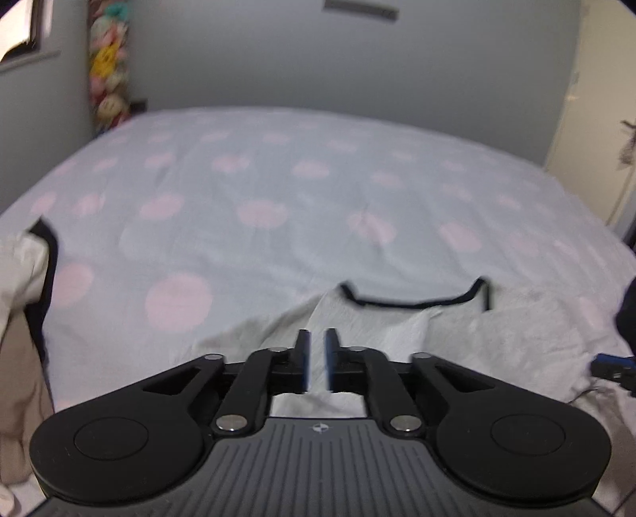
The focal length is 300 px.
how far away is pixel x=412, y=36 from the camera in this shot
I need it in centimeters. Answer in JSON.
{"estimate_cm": 112.1}
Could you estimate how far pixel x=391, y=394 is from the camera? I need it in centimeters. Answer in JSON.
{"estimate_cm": 6.9}
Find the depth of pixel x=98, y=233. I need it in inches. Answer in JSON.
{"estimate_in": 11.2}
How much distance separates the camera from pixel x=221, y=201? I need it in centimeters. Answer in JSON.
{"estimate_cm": 37.4}
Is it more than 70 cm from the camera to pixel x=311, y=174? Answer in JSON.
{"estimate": false}
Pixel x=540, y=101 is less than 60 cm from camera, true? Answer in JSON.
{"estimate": false}
